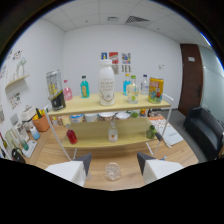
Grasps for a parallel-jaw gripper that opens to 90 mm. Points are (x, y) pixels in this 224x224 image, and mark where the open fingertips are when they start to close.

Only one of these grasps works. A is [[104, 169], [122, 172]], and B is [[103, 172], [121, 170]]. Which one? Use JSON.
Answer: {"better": "B", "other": "blocked"}

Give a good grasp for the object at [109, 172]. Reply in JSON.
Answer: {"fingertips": [[102, 173], [122, 171]]}

